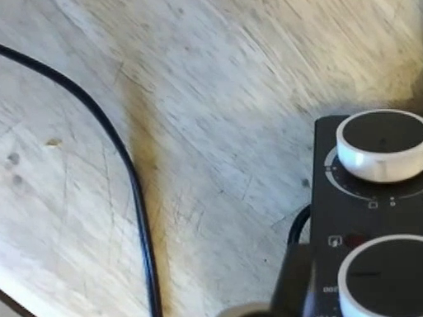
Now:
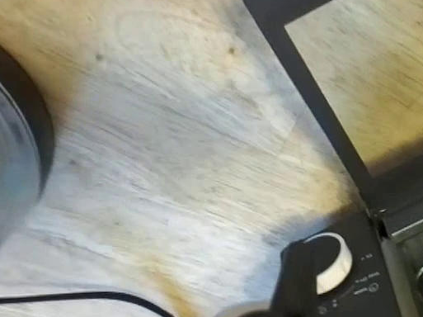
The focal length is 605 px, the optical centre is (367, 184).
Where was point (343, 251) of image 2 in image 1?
out of view
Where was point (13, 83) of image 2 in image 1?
out of view
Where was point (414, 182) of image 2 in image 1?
out of view
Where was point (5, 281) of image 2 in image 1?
out of view
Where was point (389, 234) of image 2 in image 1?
out of view
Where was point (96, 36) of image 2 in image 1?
out of view
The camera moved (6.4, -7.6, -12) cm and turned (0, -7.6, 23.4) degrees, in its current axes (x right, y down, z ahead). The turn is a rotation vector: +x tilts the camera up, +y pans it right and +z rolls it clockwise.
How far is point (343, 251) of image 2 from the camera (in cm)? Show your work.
In image 1: out of view, so can't triangulate
Depth ≈ 37.2 cm
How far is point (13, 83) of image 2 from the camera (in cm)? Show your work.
In image 1: out of view, so can't triangulate
Depth ≈ 33.9 cm
